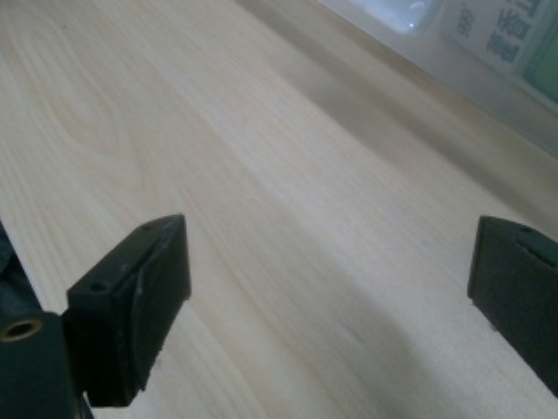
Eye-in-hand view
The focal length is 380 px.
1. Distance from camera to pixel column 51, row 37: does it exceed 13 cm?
Yep.
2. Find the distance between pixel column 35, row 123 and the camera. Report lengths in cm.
23 cm.
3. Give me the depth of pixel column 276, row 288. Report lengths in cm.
16 cm.
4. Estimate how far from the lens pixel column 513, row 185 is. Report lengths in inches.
7 in.
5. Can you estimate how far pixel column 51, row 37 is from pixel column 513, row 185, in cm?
29 cm.
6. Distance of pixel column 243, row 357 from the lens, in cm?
15 cm.
